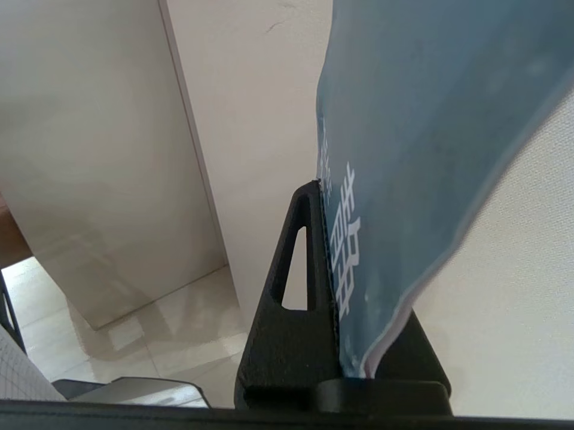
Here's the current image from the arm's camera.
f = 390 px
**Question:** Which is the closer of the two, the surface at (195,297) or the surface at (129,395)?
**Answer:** surface at (129,395)

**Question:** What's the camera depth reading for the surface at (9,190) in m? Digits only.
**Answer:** 0.700

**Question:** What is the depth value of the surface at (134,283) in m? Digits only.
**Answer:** 1.001

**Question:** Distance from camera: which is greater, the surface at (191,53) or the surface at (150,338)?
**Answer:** surface at (150,338)

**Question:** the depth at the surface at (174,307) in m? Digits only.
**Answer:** 1.056

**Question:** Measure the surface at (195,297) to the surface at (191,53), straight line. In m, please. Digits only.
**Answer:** 0.802

